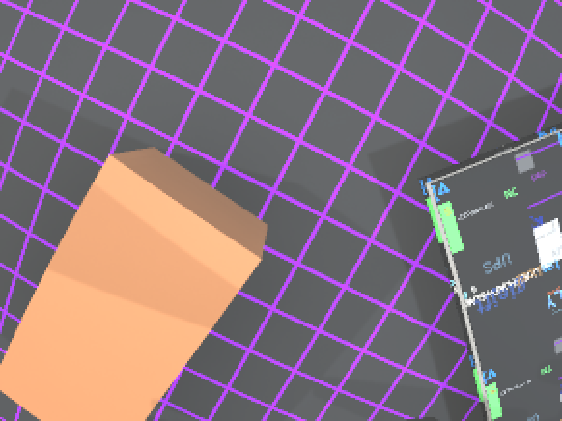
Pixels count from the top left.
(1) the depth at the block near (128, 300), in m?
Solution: 0.116
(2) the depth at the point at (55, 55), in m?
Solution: 0.144
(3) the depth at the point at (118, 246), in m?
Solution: 0.114
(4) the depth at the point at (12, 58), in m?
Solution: 0.145
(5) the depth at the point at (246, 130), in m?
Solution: 0.149
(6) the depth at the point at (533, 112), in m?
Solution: 0.146
